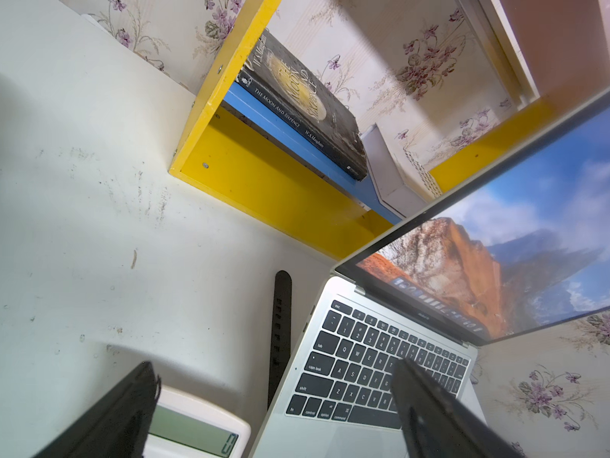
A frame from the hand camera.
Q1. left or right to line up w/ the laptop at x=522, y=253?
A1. My answer: right.

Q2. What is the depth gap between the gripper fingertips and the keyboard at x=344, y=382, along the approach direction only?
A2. It's 92 millimeters.

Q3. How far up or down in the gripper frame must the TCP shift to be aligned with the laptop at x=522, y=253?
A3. The gripper's vertical error to the laptop at x=522, y=253, expressed in its own frame, is 26 millimeters down.

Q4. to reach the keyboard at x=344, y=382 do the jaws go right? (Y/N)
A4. Y.

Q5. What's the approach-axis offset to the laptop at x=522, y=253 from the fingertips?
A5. Approx. 115 millimeters.

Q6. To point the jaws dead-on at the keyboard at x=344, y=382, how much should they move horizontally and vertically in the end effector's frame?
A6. The gripper should go 63 millimeters right and 146 millimeters down.

